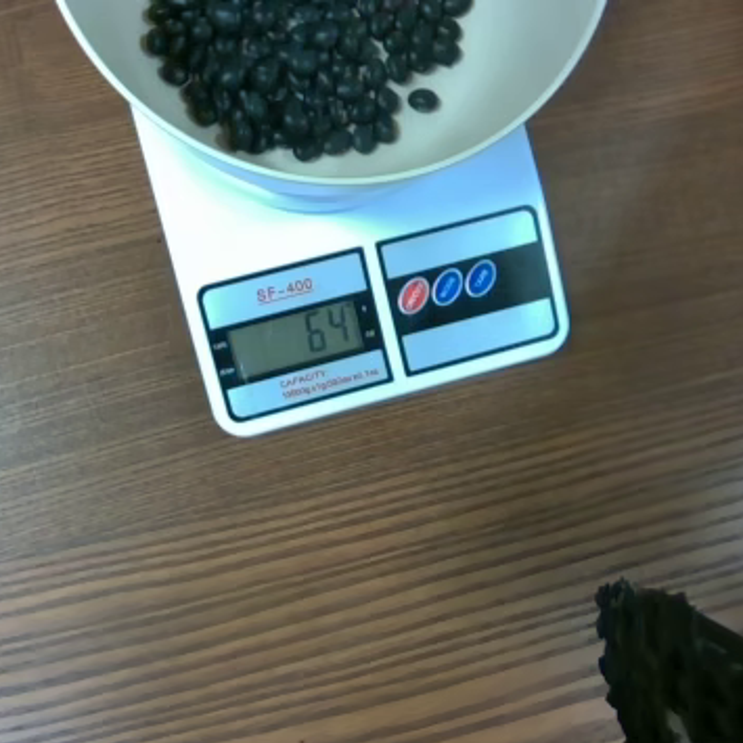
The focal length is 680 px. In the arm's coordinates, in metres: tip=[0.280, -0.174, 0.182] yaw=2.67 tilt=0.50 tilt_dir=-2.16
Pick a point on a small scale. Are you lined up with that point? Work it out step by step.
Small scale: at (474, 333)
Spot straight below the gripper: (272, 475)
Error right in the picture ≈ 0.081 m
Error up in the picture ≈ 0.061 m
Picture right, in the arm's axes = (cos(yaw), sin(yaw)) = (cos(2.67), sin(2.67)) = (-0.891, 0.454)
Picture up, in the arm's axes = (-sin(yaw), cos(yaw)) = (-0.454, -0.891)
Move = error right × picture right + error up × picture up = 0.081 × (-0.891, 0.454) + 0.061 × (-0.454, -0.891) = (-0.100, -0.018) m
New position = tip + move = (0.280, -0.174) + (-0.100, -0.018) = (0.180, -0.192) m
Length of the move = √((-0.100)² + (-0.018)²) = 0.102 m
Lined up (within 0.02 m)? 0.102 ≥ 0.02, so no
